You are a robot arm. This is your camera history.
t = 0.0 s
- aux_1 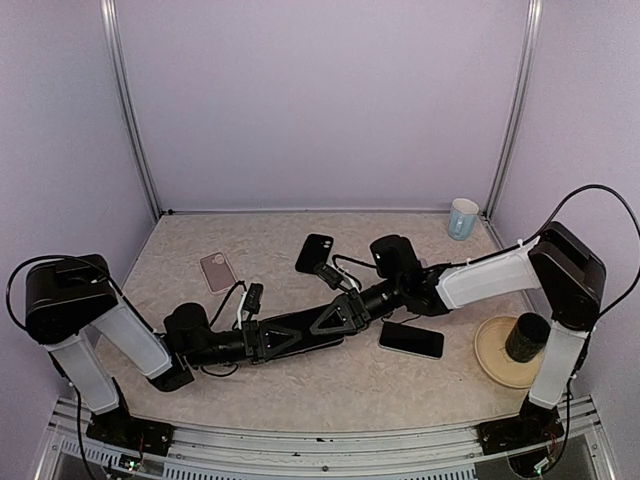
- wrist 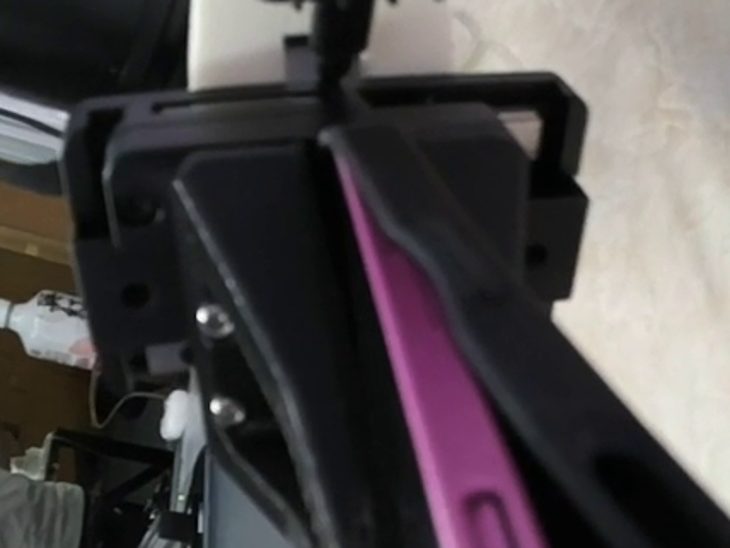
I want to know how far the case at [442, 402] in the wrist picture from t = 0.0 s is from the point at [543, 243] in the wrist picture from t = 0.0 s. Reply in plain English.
Straight-line distance, the case at [442, 402] in the wrist picture from t = 0.0 s to the point at [543, 243] in the wrist picture from t = 0.0 s: 10.4 centimeters.

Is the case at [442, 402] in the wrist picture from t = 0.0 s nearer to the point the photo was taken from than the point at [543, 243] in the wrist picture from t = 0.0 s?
yes

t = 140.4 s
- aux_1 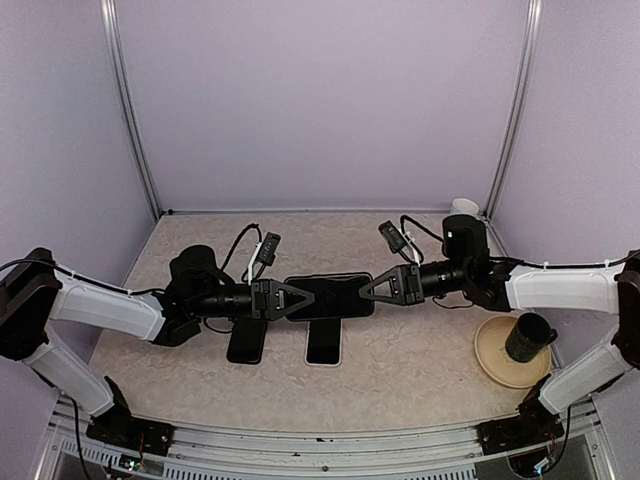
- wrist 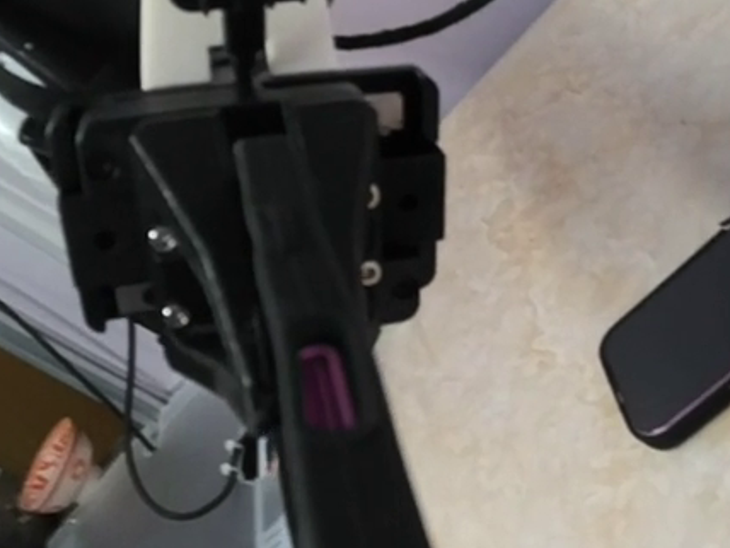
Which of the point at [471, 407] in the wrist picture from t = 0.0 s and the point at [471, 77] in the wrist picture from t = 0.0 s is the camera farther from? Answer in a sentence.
Of the point at [471, 407] in the wrist picture from t = 0.0 s and the point at [471, 77] in the wrist picture from t = 0.0 s, the more distant from the viewpoint is the point at [471, 77] in the wrist picture from t = 0.0 s.

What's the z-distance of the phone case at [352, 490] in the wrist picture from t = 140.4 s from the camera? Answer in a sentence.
The picture puts the phone case at [352, 490] in the wrist picture from t = 140.4 s at a depth of 8.5 centimeters.

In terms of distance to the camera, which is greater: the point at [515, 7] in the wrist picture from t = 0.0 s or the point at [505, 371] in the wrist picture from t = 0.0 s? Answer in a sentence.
Of the point at [515, 7] in the wrist picture from t = 0.0 s and the point at [505, 371] in the wrist picture from t = 0.0 s, the more remote from the camera is the point at [515, 7] in the wrist picture from t = 0.0 s.

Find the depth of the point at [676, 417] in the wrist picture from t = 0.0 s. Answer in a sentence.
Relative to the camera, the point at [676, 417] in the wrist picture from t = 0.0 s sits at a depth of 25.8 centimeters.

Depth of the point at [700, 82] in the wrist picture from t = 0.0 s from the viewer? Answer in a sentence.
In camera coordinates, the point at [700, 82] in the wrist picture from t = 0.0 s has a depth of 29.1 centimeters.

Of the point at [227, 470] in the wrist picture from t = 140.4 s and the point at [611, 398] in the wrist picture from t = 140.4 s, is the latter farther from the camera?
no

